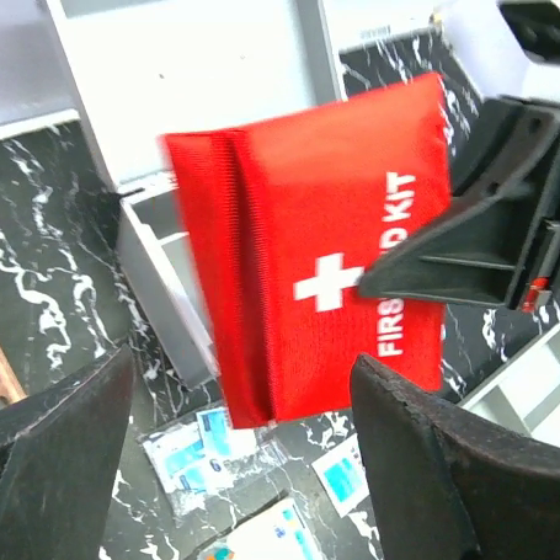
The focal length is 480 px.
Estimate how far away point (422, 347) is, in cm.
28.7
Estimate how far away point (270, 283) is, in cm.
23.9
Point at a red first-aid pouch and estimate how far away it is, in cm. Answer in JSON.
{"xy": [296, 200], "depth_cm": 22.2}
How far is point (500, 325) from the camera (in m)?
0.62
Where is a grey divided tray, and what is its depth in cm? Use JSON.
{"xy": [153, 249], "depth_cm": 38.8}
